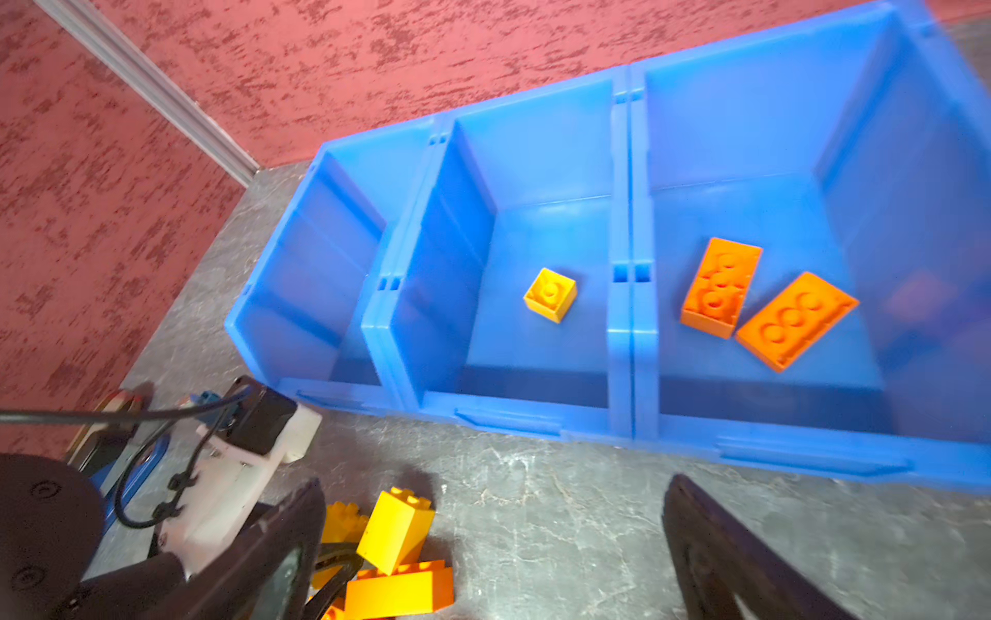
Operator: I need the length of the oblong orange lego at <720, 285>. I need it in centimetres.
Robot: 6.7 centimetres
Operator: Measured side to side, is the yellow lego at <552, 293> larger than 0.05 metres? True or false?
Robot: False
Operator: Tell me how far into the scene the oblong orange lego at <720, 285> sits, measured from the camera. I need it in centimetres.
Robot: 24.6 centimetres
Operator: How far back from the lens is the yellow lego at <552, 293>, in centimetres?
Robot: 29.6 centimetres
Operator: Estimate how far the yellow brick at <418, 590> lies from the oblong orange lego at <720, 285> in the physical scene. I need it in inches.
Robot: 10.9 inches
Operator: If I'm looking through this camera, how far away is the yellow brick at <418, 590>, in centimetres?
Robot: 21.7 centimetres
